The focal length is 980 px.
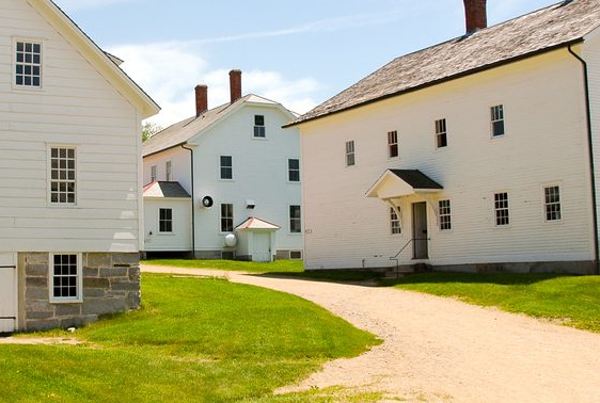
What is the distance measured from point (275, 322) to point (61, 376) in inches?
259

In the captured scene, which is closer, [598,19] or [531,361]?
[531,361]

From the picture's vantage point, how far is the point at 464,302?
26.9 meters

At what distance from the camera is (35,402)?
14823 mm

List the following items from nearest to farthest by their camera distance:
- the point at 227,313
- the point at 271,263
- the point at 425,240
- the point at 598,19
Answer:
the point at 227,313
the point at 598,19
the point at 425,240
the point at 271,263

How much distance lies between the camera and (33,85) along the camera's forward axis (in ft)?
79.8

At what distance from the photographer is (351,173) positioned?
39144mm

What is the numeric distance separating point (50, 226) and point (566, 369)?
41.6 ft

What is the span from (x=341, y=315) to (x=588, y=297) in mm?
6368

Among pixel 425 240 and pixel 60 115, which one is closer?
pixel 60 115

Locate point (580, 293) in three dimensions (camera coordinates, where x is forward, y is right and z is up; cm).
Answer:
(2570, 708, -232)

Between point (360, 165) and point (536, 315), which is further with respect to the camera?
point (360, 165)

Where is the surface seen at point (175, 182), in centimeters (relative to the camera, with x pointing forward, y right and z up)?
(5184, -663, 99)

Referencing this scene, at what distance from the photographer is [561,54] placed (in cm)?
2999

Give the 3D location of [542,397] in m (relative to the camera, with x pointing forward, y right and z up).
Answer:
(16.13, 3.84, -3.10)

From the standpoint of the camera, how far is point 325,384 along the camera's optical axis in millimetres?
17041

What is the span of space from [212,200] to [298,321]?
2861 centimetres

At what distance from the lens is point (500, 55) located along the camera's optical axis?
32.8m

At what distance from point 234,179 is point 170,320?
28.3 meters

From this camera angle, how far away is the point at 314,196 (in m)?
41.1

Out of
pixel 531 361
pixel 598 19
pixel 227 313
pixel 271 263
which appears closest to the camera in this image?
pixel 531 361

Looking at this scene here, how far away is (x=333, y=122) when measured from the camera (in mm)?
40446

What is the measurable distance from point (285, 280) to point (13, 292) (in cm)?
1257
